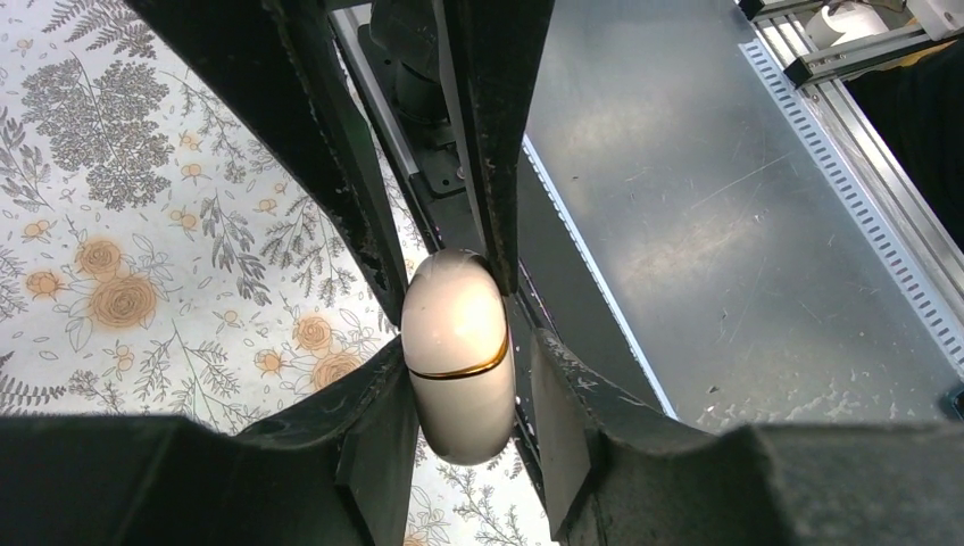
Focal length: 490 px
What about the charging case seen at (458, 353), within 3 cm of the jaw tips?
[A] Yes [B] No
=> B
